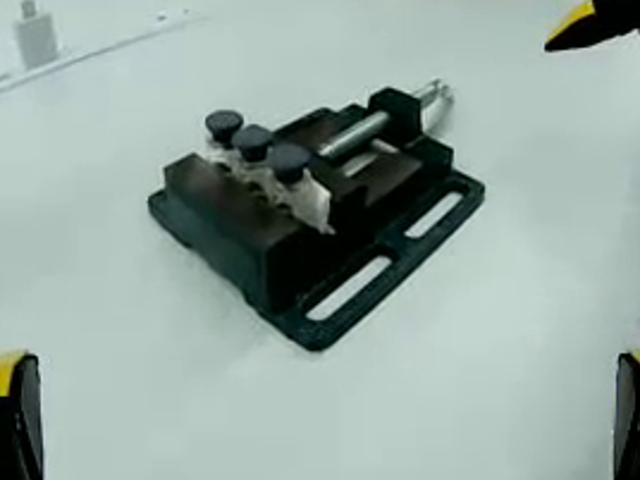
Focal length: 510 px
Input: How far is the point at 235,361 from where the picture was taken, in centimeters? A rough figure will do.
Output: Roughly 21 cm
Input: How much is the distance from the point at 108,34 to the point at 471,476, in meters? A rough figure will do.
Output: Roughly 0.53 m
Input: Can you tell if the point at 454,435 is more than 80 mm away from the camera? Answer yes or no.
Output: Yes
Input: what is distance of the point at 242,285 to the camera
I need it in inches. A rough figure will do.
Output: Roughly 9 in
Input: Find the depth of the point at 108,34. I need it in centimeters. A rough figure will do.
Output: Roughly 48 cm
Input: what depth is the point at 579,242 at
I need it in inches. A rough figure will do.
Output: Roughly 10 in
